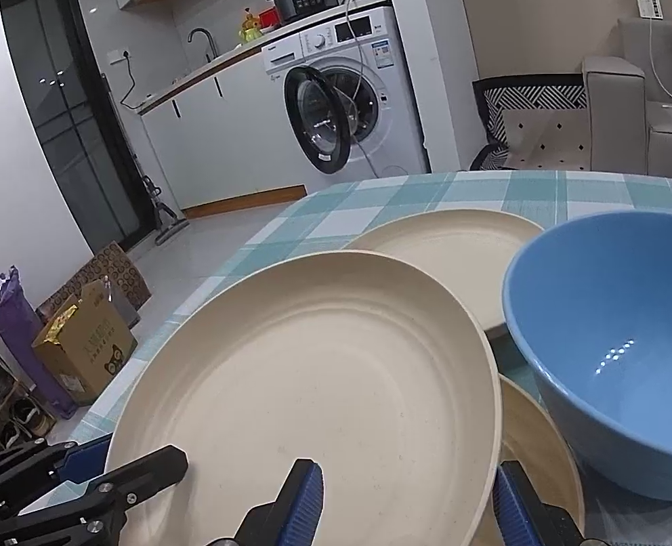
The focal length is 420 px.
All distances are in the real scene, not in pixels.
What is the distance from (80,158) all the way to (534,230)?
266.1 cm

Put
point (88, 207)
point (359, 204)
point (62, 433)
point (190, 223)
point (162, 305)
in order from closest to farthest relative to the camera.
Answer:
point (359, 204), point (62, 433), point (162, 305), point (88, 207), point (190, 223)

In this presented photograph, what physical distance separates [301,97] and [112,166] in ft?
4.764

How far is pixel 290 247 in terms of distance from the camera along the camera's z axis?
50.5 cm

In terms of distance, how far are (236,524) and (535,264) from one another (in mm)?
181

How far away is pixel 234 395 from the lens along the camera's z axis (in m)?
0.209

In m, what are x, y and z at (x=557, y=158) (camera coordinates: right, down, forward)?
(1.027, -0.607, 1.763)

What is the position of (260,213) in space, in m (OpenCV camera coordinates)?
(-0.424, -0.344, 2.293)

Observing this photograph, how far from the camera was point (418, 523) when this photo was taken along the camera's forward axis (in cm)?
11.9

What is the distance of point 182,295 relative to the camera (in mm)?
1717

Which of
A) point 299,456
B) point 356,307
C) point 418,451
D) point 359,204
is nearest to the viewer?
point 418,451

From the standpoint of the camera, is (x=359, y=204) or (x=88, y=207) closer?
(x=359, y=204)

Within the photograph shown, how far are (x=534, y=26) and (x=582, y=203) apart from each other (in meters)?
1.693

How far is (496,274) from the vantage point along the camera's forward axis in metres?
0.317

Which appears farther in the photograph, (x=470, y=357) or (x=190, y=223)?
(x=190, y=223)

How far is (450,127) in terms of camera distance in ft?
5.065

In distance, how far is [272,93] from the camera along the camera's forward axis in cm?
189.1

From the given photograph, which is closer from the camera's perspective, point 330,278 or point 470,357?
point 470,357

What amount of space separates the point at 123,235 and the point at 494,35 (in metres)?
2.384

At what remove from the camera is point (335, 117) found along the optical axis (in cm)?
145.4

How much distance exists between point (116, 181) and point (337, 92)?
1.717 meters

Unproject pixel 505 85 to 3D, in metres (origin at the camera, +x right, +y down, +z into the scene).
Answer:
(0.752, -0.954, 1.754)

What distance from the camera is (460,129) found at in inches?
63.65
